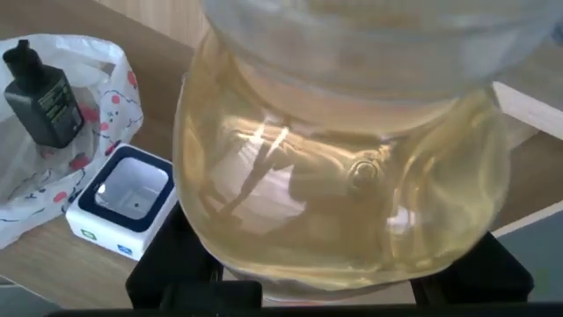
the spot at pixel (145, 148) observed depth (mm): 424
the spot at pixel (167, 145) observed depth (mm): 442
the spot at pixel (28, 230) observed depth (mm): 304
